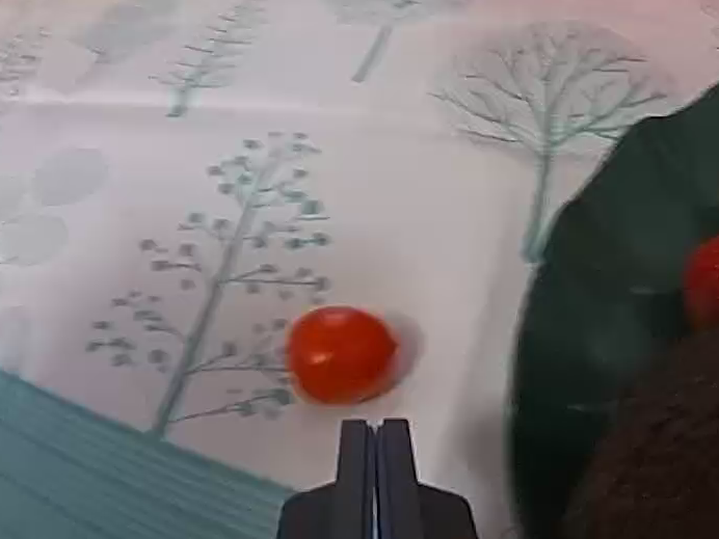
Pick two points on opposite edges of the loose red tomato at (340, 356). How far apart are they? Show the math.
True size: about 3.3 cm
Edge pixels: (285, 356), (404, 356)
Size in the image = 404 - 285 = 119 px
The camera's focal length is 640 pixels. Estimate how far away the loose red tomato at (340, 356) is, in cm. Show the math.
Depth = focal length * true size / size in the image = 640 * 3.3 / 119 = 17.7 cm
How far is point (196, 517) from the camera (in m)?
0.170
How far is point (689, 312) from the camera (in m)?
0.162
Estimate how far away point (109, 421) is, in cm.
19.3
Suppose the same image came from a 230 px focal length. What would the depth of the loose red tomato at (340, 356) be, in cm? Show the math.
Depth = focal length * true size / size in the image = 230 * 3.3 / 119 = 6.4 cm
